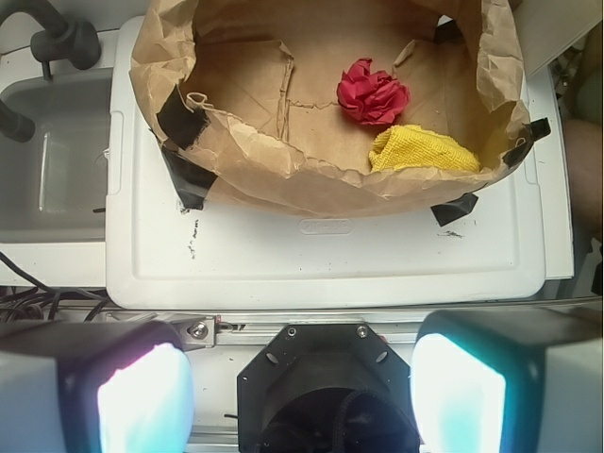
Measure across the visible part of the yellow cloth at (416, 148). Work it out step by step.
Actual span ≈ 7.5 cm
Edge pixels: (372, 148), (466, 149)
Span in pixels = √((466 - 372)² + (149 - 148)²) = 94 px
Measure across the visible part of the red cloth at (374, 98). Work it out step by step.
Actual span ≈ 5.7 cm
Edge pixels: (342, 73), (396, 115)
Span in pixels = √((396 - 342)² + (115 - 73)²) = 68 px
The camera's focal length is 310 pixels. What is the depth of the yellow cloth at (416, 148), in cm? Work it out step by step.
Distance = focal length · actual span / span in pixels = 310 · 7.5 / 94 = 24.7 cm
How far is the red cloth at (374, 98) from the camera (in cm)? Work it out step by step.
Distance = focal length · actual span / span in pixels = 310 · 5.7 / 68 = 26.0 cm
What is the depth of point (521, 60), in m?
0.185
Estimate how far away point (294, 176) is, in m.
0.160
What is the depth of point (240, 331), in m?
0.275
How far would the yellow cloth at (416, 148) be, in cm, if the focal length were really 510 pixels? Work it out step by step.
Distance = focal length · actual span / span in pixels = 510 · 7.5 / 94 = 40.7 cm
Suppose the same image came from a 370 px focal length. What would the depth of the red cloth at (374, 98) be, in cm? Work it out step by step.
Distance = focal length · actual span / span in pixels = 370 · 5.7 / 68 = 31.0 cm
